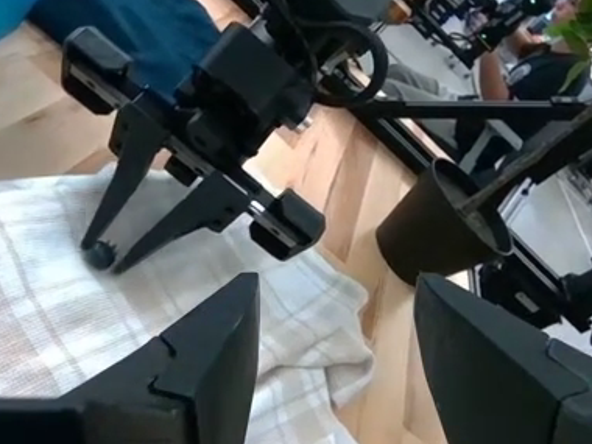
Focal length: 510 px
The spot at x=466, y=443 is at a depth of 8.3cm.
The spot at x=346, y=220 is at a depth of 53.2cm.
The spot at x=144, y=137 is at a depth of 27.4cm.
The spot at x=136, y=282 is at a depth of 28.3cm.
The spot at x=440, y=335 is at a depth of 9.1cm.
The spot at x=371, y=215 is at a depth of 57.6cm.
